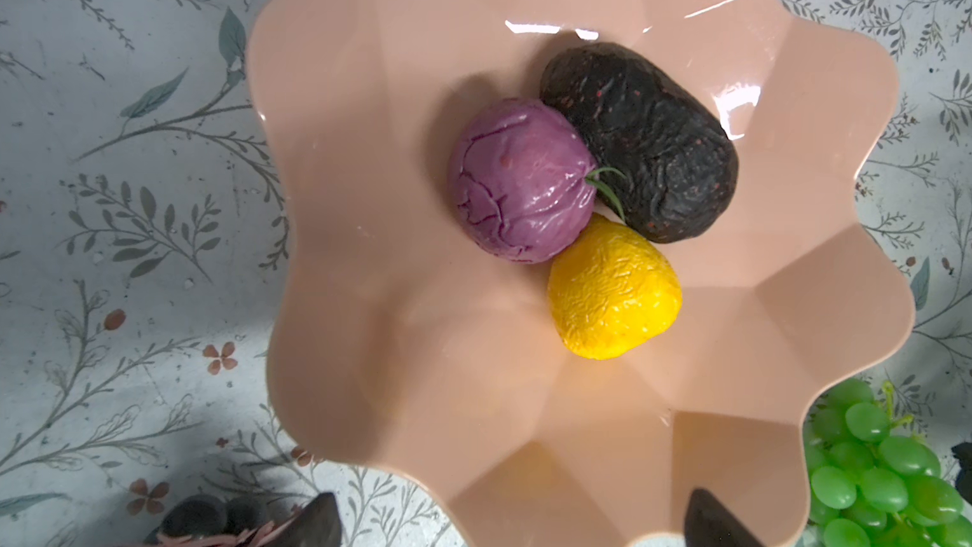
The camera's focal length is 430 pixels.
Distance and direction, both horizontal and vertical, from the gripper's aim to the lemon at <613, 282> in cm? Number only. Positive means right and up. 4.0, 1.3
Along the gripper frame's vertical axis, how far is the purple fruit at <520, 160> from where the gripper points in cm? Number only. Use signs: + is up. 5.4
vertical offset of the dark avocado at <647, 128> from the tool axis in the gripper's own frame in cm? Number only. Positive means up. 6.0
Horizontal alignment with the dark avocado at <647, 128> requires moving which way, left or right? right
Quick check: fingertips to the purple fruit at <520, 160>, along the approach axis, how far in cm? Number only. 8.3
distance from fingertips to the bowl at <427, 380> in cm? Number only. 7.4
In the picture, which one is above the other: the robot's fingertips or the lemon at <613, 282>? The lemon at <613, 282>
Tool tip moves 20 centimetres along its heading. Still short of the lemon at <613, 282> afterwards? No
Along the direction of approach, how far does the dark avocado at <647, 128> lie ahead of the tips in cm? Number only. 10.2
